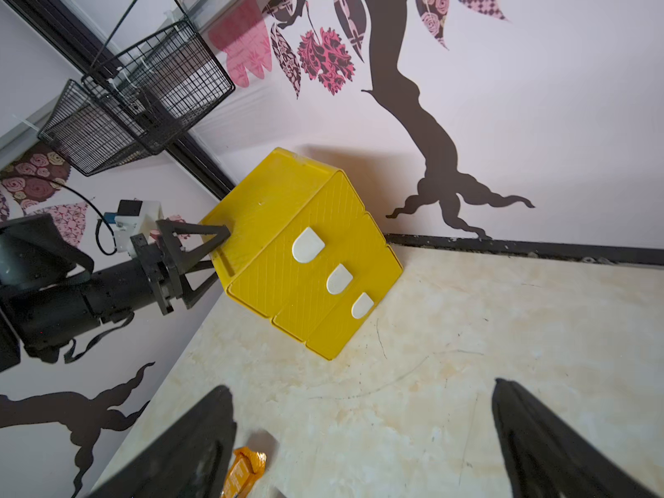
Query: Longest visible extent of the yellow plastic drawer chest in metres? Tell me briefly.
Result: About 0.29 metres, I think.
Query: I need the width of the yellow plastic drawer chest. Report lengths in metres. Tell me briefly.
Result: The yellow plastic drawer chest: about 0.18 metres.
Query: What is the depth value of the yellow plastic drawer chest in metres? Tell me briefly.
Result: Around 0.35 metres.
